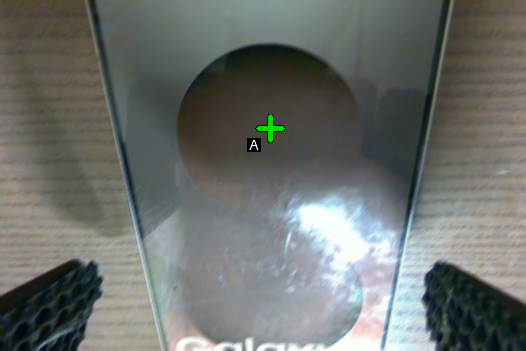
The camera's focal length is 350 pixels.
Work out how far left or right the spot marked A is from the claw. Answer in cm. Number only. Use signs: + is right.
0.3
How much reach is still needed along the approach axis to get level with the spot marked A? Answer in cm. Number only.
1.6
